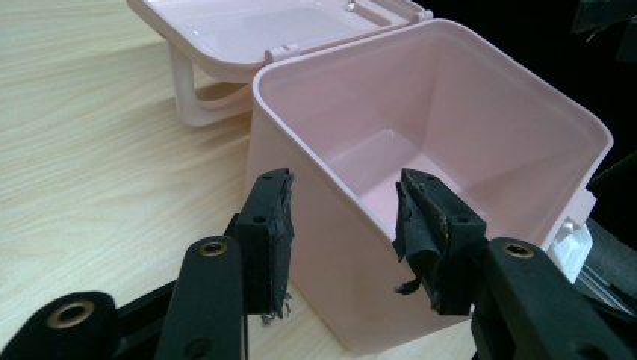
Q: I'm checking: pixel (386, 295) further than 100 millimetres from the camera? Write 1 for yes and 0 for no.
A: 1
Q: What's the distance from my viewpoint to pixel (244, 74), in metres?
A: I'd estimate 0.196 metres.
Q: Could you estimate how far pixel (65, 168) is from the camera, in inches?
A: Roughly 9.7 inches.
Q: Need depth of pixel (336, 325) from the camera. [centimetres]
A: Maybe 21.5 centimetres.
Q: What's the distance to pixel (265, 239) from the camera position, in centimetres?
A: Roughly 7.5 centimetres from the viewpoint.
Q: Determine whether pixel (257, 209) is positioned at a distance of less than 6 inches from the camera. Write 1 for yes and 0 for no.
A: 1
